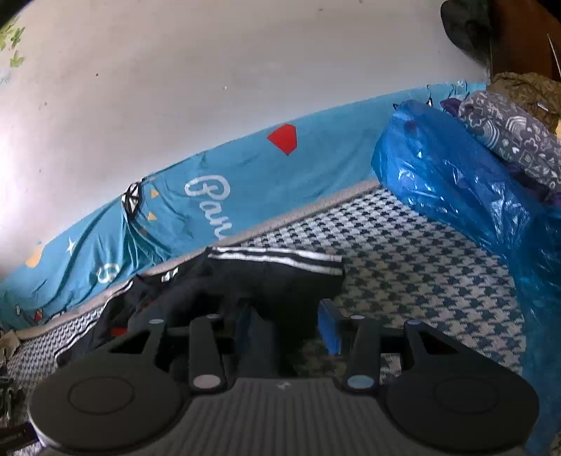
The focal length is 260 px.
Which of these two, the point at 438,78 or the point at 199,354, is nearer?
the point at 199,354

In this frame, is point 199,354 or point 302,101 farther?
point 302,101

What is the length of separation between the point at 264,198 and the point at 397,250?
0.882 feet

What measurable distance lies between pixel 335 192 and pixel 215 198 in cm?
23.4

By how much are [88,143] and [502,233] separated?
29.27 inches

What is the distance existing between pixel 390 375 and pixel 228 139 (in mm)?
536

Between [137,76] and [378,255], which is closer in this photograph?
[378,255]

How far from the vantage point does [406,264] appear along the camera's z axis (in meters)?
0.308

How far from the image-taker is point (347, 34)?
1.579 ft

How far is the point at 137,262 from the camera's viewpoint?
483mm

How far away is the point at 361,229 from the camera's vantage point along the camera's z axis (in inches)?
15.59

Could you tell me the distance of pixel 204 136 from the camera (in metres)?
0.527

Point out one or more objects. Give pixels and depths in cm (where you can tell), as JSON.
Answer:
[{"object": "striped sleeve", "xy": [276, 259], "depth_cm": 38.7}, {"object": "blue plastic bag", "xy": [473, 196]}, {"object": "grey patterned cloth", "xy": [508, 129]}]

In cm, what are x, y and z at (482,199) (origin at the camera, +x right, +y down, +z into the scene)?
(18.9, -4.1, 19.2)

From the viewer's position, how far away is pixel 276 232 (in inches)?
18.59

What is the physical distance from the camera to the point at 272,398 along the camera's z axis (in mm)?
52

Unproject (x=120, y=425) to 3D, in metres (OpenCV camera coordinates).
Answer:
(-0.034, 0.038, 0.036)

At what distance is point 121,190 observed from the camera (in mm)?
525
